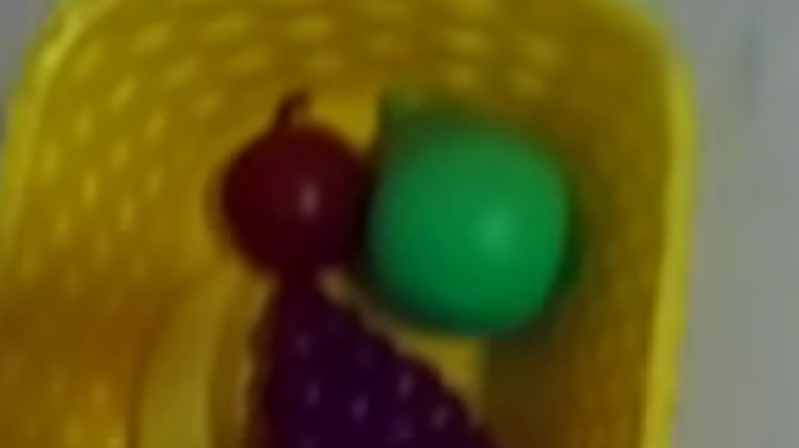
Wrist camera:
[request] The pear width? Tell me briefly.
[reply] roughly 66 millimeters
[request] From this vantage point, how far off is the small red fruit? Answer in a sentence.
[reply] It's roughly 395 millimeters from the lens.
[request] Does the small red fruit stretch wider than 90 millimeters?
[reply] no
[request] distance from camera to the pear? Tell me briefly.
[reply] Close to 380 millimeters.
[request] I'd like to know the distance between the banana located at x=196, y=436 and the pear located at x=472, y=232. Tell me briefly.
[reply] Best guess: 114 millimeters.
